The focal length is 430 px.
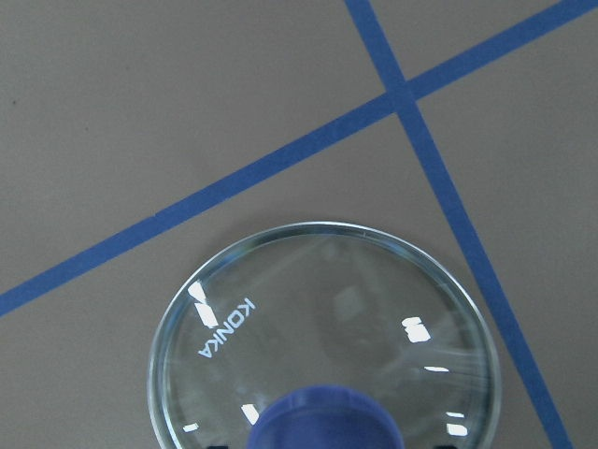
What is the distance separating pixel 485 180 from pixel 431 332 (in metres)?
0.081

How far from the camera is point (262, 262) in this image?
221 mm

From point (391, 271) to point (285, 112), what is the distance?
0.095 metres

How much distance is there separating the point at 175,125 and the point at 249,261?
76mm

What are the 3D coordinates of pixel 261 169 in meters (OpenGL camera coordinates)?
(-0.019, 0.028, -0.214)

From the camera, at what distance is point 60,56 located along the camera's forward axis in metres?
0.207

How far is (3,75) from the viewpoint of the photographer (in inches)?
8.23

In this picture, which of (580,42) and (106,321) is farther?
(106,321)

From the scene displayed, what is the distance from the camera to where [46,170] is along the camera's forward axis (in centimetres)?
21.7

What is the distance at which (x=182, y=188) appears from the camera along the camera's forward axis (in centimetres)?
21.7

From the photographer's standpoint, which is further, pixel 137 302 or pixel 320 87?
pixel 137 302

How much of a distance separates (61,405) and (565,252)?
0.279 meters

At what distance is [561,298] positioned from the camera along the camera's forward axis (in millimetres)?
221

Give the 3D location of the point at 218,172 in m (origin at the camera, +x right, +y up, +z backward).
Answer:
(-0.040, 0.027, -0.215)

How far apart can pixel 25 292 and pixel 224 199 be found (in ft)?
0.386

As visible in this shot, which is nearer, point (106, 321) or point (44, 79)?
point (44, 79)

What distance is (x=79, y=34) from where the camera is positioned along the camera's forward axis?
8.07 inches

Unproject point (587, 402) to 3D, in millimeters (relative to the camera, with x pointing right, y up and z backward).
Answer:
(154, -94, -230)

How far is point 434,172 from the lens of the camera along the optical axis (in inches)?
8.35

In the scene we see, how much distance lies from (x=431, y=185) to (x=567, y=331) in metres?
0.105

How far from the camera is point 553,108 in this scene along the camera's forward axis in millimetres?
206
